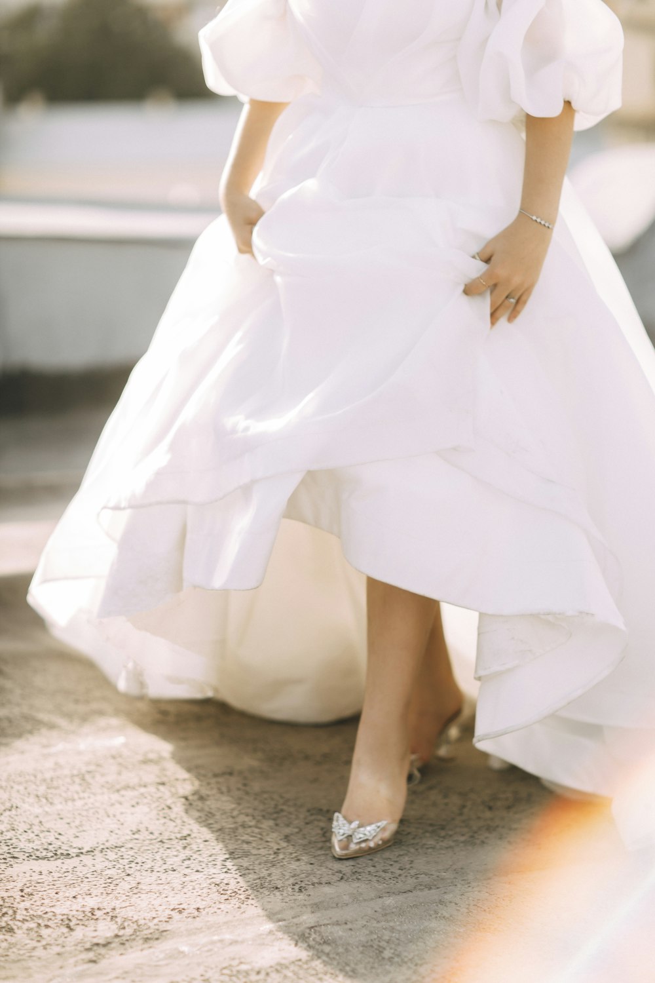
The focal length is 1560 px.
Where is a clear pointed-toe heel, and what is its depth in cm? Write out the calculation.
Position in the image: (359, 837)
Endpoints: (331, 841), (395, 833)
Apparent size = √((395 − 331)² + (841 − 833)²) = 64 px
Real size ≈ 7.9 cm
Distance from the camera = focal length × real size ÷ apparent size = 1560 × 7.9 ÷ 64 = 192.6 cm
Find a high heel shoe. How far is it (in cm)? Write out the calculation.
Position in the image: (445, 738)
Endpoints: (409, 784), (474, 700)
Apparent size = √((474 − 409)² + (784 − 700)²) = 106 px
Real size ≈ 15.5 cm
Distance from the camera = focal length × real size ÷ apparent size = 1560 × 15.5 ÷ 106 = 228.1 cm
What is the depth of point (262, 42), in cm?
209.7
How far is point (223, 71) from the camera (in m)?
2.13
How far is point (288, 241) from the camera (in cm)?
196.1
